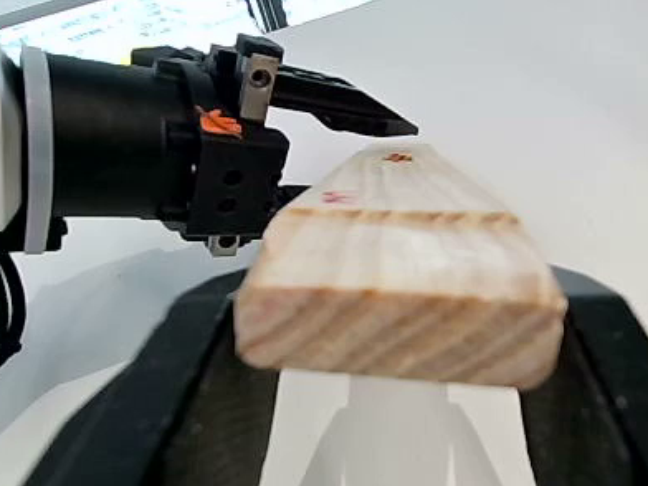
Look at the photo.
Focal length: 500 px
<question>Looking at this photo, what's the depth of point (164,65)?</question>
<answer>Roughly 17.2 cm</answer>
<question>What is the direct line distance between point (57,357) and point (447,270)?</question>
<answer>Roughly 24.4 cm</answer>
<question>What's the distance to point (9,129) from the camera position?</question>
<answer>Roughly 14.0 cm</answer>
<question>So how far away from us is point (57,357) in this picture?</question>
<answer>Roughly 25.9 cm</answer>
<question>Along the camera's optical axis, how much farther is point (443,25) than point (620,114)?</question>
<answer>Roughly 13.5 cm</answer>
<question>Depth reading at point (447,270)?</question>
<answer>Roughly 6.6 cm</answer>
